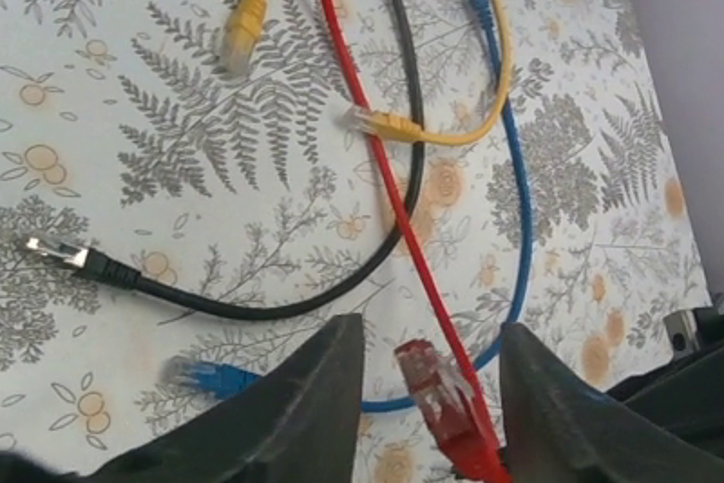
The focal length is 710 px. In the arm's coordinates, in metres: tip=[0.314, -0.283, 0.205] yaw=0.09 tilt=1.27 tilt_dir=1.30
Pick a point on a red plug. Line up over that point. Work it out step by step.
Red plug: pixel (455, 413)
Spot straight below the gripper: (72, 365)
Offset right in the image ≈ 0.006 m
Offset up in the image ≈ -0.016 m
Image right, in the arm's axes = (cos(yaw), sin(yaw)) = (cos(0.09), sin(0.09)) = (0.996, 0.090)
Image up, in the arm's axes = (-sin(yaw), cos(yaw)) = (-0.090, 0.996)
Move = offset right * image right + offset up * image up = 0.006 * (0.996, 0.090) + (-0.016) * (-0.090, 0.996) = (0.007, -0.015) m
New position = tip + move = (0.314, -0.283) + (0.007, -0.015) = (0.321, -0.298) m
Distance to move = sqrt(0.007^2 + (-0.015)^2) = 0.017 m
Already lined up (within 0.02 m)? 0.017 < 0.02, so yes
